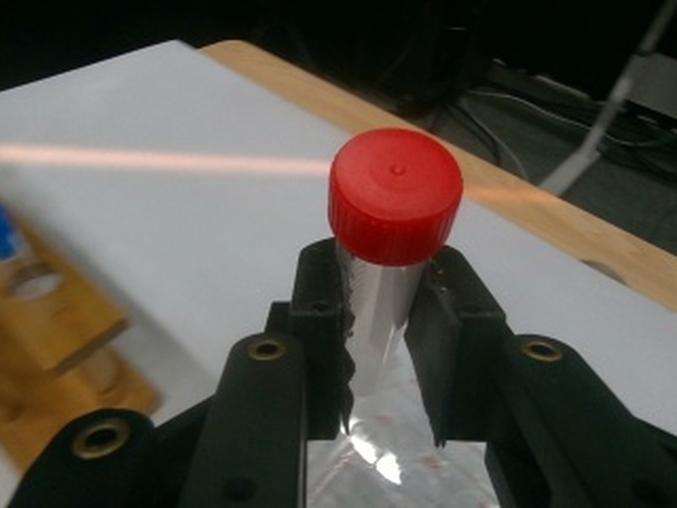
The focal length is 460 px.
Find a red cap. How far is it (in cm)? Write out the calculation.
Pixel: (396, 180)
Opposite edges: (391, 265), (399, 130)
Size in pixels = sqrt((399 - 391)**2 + (265 - 130)**2) = 135 px
Real size ~ 1.9 cm
Distance = focal length * real size / size in pixels = 460 * 1.9 / 135 = 6.5 cm
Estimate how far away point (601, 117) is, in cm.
147.2
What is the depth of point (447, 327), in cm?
7.4
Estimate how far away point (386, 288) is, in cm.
7.4
